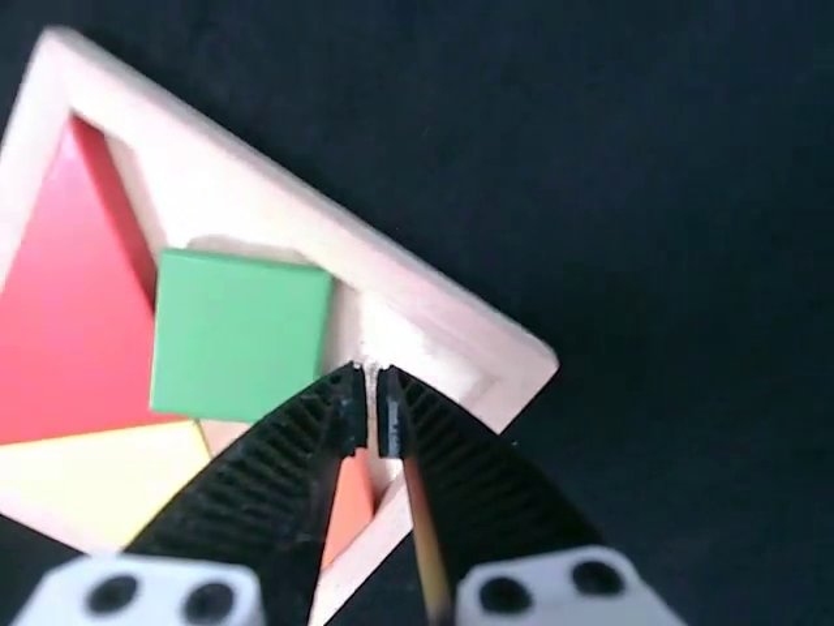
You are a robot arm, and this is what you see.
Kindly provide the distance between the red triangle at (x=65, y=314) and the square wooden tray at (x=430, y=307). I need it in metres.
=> 0.084 metres or so.
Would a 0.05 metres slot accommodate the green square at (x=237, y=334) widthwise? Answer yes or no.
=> Yes.
